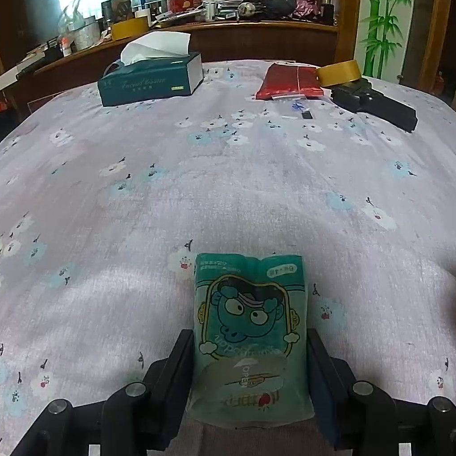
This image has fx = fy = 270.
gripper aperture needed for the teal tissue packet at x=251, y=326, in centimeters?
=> about 4.5 cm
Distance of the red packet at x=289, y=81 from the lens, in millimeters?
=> about 314 mm
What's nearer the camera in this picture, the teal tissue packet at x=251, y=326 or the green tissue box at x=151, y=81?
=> the teal tissue packet
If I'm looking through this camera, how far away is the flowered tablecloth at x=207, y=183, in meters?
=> about 0.198 m
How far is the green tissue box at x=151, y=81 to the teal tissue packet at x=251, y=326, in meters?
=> about 0.365 m
